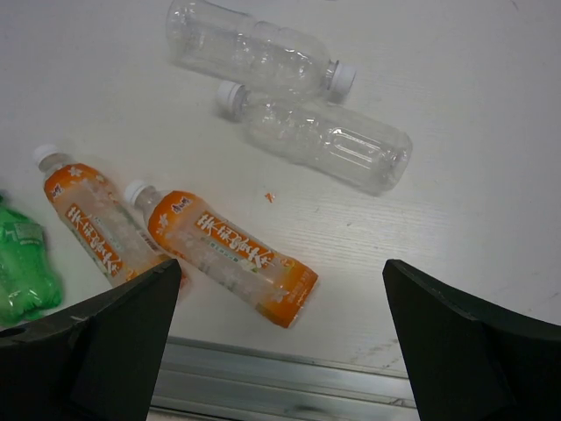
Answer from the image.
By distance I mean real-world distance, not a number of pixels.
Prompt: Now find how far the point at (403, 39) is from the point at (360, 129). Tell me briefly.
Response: They're about 12.1 centimeters apart.

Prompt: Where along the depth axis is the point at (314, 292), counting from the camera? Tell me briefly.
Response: About 36.9 centimeters from the camera.

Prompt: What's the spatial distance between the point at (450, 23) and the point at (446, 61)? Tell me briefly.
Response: Roughly 4.9 centimeters in a straight line.

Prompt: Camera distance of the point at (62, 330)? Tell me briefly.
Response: Roughly 7.7 centimeters from the viewpoint.

